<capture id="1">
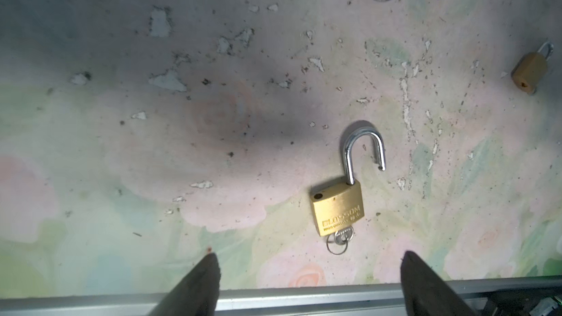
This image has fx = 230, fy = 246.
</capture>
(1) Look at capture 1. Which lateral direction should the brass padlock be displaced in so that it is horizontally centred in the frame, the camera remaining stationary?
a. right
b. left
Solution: b
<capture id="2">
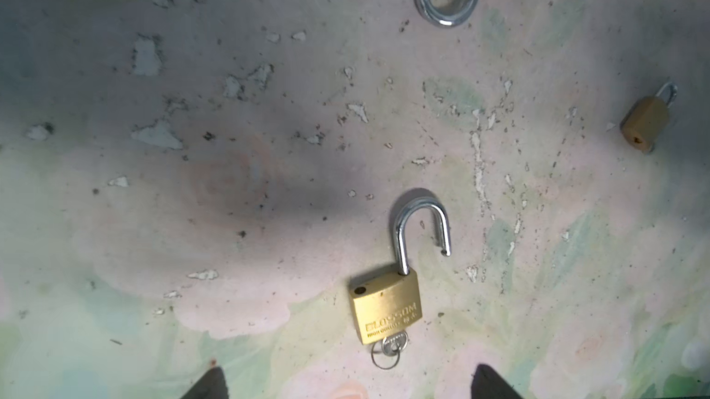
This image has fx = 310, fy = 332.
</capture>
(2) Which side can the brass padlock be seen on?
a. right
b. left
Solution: a
